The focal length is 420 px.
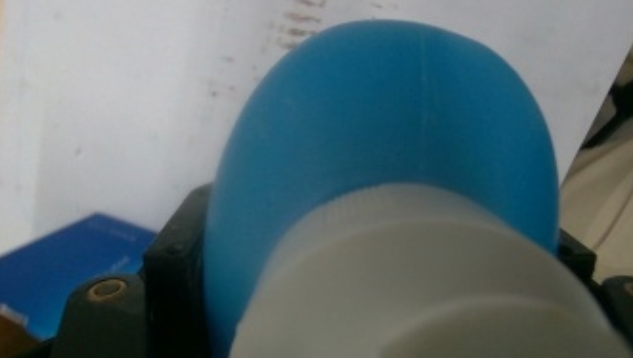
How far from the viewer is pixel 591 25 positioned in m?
0.32

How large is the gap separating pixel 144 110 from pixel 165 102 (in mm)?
22

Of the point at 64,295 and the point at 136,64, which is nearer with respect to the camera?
the point at 64,295

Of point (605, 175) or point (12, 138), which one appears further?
point (605, 175)

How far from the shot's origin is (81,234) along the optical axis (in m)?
0.35

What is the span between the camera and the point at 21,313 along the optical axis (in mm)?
246

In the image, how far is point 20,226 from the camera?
40.7cm

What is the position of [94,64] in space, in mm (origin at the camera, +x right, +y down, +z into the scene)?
(-197, -102, 361)

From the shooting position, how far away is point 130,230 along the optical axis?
0.38 m

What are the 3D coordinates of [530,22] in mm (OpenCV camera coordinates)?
(164, -121, 322)

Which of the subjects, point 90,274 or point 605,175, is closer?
point 90,274

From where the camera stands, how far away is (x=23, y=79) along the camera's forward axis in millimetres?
372

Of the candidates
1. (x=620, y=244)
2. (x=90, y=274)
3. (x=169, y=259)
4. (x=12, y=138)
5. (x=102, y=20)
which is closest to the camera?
(x=169, y=259)

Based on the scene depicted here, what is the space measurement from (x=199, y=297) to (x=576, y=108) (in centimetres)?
34.1

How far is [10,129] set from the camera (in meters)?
0.39

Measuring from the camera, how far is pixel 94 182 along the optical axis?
1.275 ft

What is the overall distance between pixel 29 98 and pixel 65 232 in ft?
0.45

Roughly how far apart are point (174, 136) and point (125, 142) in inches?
1.95

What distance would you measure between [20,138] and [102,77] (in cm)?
10.9

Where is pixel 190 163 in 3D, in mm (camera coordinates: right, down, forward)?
(-115, -14, 374)

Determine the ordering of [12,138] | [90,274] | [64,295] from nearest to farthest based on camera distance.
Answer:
[64,295] < [90,274] < [12,138]

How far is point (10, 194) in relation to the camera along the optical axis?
15.76 inches

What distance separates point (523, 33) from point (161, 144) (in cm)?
31.5
